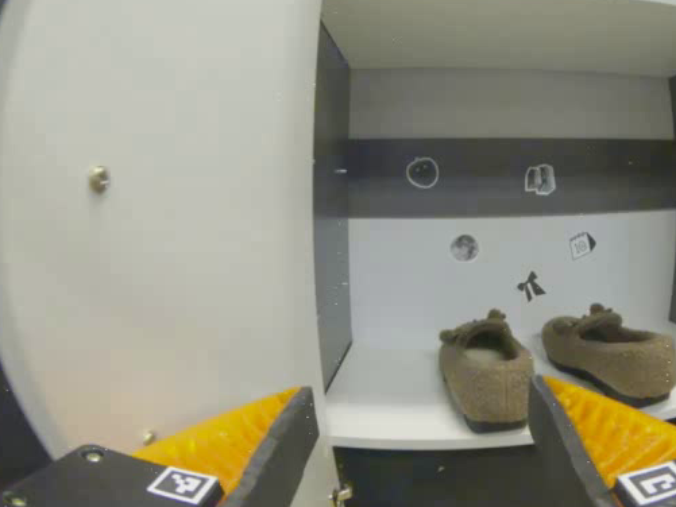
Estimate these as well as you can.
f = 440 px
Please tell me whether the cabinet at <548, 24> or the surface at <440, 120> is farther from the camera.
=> surface at <440, 120>
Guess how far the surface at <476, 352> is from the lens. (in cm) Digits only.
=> 43.1
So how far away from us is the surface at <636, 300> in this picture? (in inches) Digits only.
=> 22.0
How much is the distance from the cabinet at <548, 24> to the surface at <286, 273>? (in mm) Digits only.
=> 402
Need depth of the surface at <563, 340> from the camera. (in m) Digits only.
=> 0.447
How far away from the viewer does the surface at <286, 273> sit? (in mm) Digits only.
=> 295
